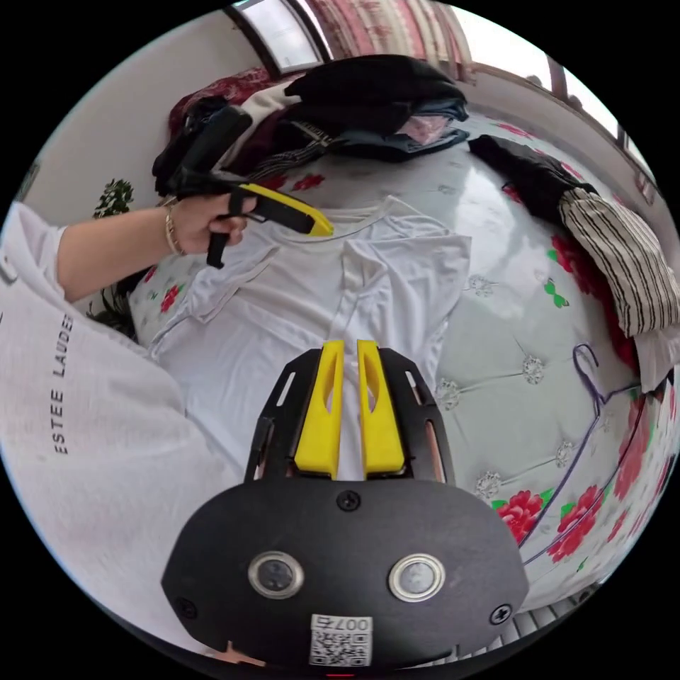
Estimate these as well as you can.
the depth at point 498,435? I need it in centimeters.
Roughly 14.6 centimeters
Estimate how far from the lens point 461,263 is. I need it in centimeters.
Roughly 20.2 centimeters
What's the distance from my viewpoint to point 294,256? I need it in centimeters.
Roughly 27.1 centimeters
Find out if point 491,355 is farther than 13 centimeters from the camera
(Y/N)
Y
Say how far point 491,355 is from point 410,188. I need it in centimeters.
Roughly 30.5 centimeters
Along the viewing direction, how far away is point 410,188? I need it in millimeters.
Roughly 269 millimeters
